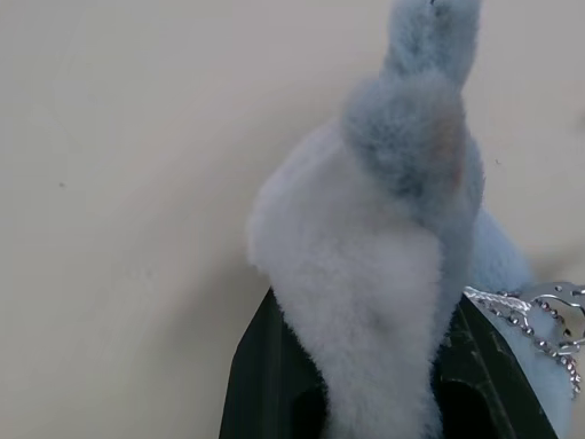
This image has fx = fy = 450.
**Question:** Please report the distance between the lens and the fluffy grey-and-white keychain toy at (397, 232).
a) 13 centimetres b) 6 centimetres c) 63 centimetres d) 29 centimetres
**Answer:** b

**Question:** From point (489, 284), how far is point (437, 73)?
a) 25 centimetres b) 10 centimetres c) 6 centimetres d) 15 centimetres
**Answer:** c

**Question:** Distance of point (566, 346) relative to point (448, 312)?
a) 7 centimetres b) 5 centimetres
**Answer:** b

**Question:** Compare point (489, 284) with point (448, 312): which one is closer to the camera?
a) point (448, 312) b) point (489, 284)
**Answer:** a

**Question:** Q: distance between the fluffy grey-and-white keychain toy at (397, 232) and point (305, 335) in cm?
**Answer:** 2 centimetres.

**Question:** Guess how far point (568, 296) is from the lens.
a) 9 centimetres b) 20 centimetres
**Answer:** a

**Question:** Which of point (436, 260) and point (566, 346) is the camera farther from?
a) point (436, 260) b) point (566, 346)
**Answer:** b

